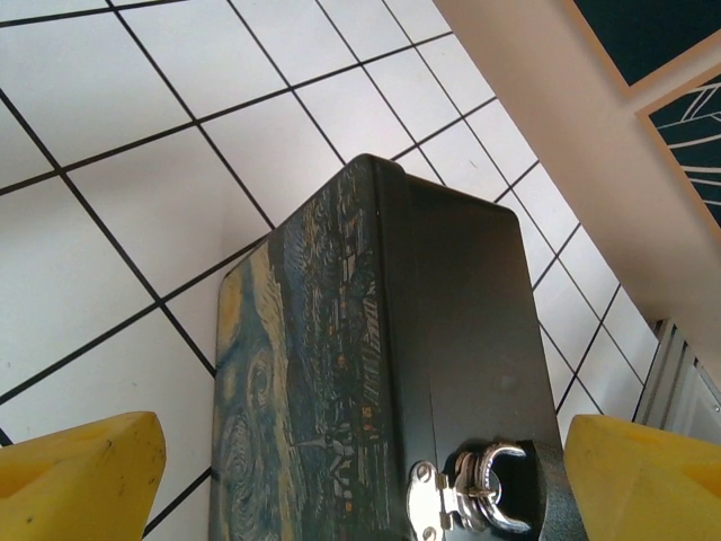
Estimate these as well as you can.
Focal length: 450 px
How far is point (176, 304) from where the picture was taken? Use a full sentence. From the viewpoint of this photo, point (176, 304) is 0.284 m away.
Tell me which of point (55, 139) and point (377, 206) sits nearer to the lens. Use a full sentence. Between point (55, 139) and point (377, 206), the one more in the foreground is point (377, 206).
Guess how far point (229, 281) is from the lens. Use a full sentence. From where the picture was taken, point (229, 281) is about 0.286 m away.
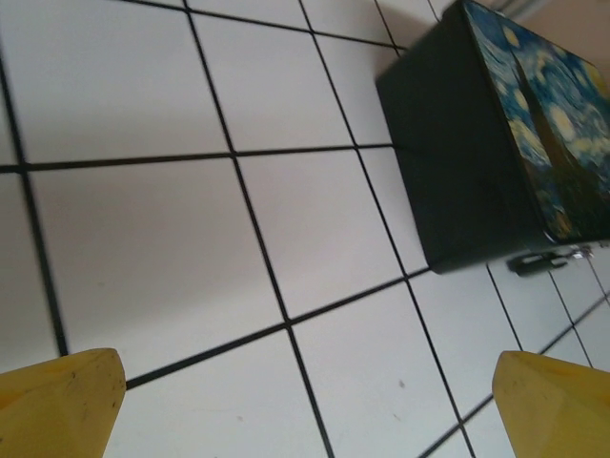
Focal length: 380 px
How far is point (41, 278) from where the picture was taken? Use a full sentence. From the viewpoint of this photo, point (41, 278) is 0.150 m away.
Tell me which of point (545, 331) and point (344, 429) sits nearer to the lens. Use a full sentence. Between point (545, 331) and point (344, 429), the one more in the foreground is point (344, 429).
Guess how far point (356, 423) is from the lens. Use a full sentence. From where the picture was taken, point (356, 423) is about 0.204 m away.
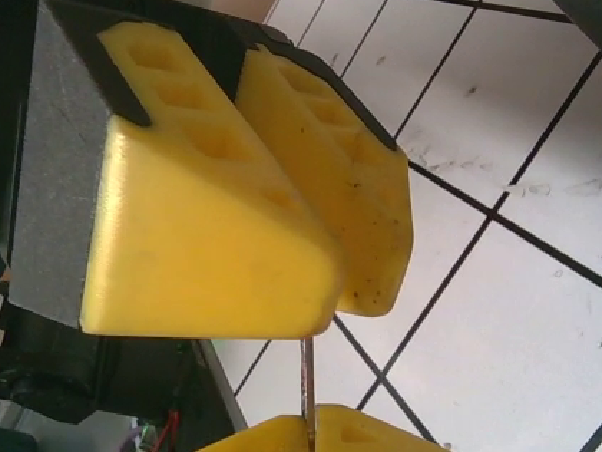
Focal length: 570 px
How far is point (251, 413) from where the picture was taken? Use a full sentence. From the viewpoint of this photo, point (251, 413) is 0.372 m away.
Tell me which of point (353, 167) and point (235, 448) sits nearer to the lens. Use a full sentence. Between point (353, 167) and point (235, 448), the one more in the foreground is point (235, 448).
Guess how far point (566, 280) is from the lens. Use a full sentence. From where the picture was taken, point (566, 280) is about 0.233 m away.
